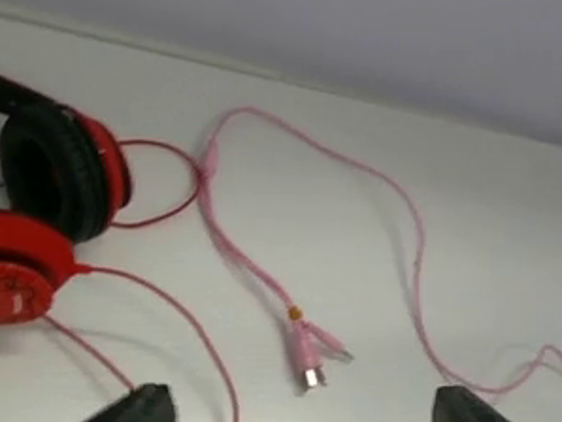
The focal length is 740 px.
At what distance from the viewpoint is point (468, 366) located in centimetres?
60.1

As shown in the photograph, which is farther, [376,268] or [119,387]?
[376,268]

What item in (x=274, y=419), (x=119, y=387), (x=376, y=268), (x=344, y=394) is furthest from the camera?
(x=376, y=268)

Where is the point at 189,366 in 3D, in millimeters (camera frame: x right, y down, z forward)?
(-61, 104, 486)

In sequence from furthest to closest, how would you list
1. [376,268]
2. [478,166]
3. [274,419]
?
[478,166] > [376,268] > [274,419]

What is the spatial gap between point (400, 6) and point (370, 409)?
36.2 cm

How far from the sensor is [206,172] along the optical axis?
59.1cm

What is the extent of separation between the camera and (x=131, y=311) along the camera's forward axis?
0.491 m

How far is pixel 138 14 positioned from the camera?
63.5cm

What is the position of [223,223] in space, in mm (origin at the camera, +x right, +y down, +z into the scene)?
(-43, 11, 573)

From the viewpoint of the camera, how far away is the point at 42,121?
45.0cm

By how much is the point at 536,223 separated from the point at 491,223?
0.232 ft

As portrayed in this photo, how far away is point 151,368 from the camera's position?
47.3 centimetres

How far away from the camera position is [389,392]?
1.797 feet

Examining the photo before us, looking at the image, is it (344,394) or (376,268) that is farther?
(376,268)

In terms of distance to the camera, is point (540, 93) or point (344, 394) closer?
point (344, 394)

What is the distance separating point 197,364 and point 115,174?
0.134 metres

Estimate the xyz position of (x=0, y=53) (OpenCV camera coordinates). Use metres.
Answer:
(-0.203, -0.112, 0.572)

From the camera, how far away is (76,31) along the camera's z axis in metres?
0.624

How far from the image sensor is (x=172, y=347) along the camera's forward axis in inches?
19.26

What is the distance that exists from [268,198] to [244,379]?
0.554 feet

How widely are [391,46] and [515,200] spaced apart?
8.28 inches

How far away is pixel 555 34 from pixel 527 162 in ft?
0.476
